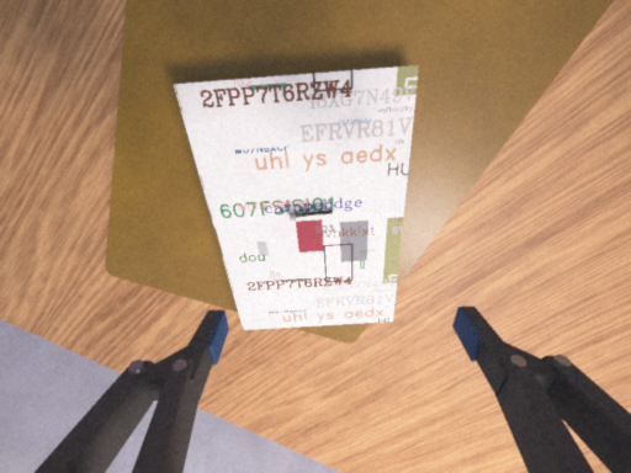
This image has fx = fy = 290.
> Report the depth value at the book @ (306, 169). (Unit: millimetres) Use a full sentence.
The depth of the book @ (306, 169) is 190 mm.
> Tell me the distance between the camera and the bolt @ (308, 213). (Unit: millimetres) Use a full sentence.
The depth at the bolt @ (308, 213) is 202 mm.
> Checking: how far is pixel (371, 416) from my camera right now (millimetres)? Use a full sentence.
Pixel (371, 416) has a depth from the camera of 380 mm.
> delta depth pixel (84, 243) vs pixel (598, 447) (millimetres)? Use a full sentence.
Seen from the camera, pixel (84, 243) lies further off than pixel (598, 447) by about 149 mm.
> Pixel (72, 346) is it farther from camera than pixel (531, 242)?
yes
> Pixel (512, 58) — depth (millimetres)? Use a full sentence.
In camera coordinates, pixel (512, 58) has a depth of 171 mm.
> How far away from the viewer does pixel (51, 191) sit (millimetres)? Use a full sentence.
Measured from the camera, pixel (51, 191) is 212 mm away.
